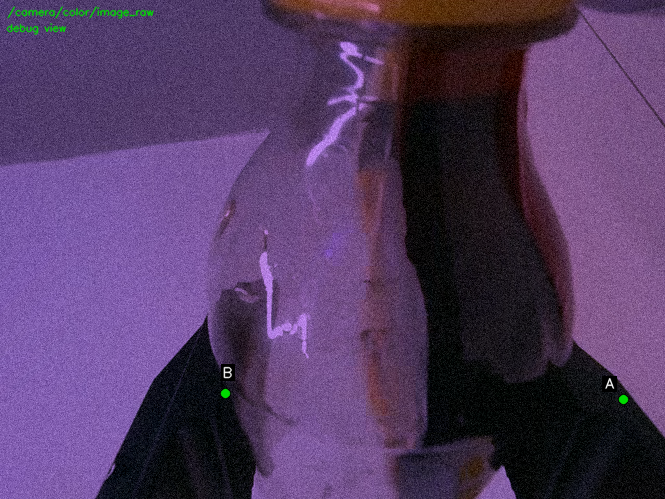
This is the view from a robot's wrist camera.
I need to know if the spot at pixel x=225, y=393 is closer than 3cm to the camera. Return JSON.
{"estimate": false}

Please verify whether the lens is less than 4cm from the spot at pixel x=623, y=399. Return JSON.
{"estimate": false}

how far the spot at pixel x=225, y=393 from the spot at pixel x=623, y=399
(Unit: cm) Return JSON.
{"estimate_cm": 6.5}

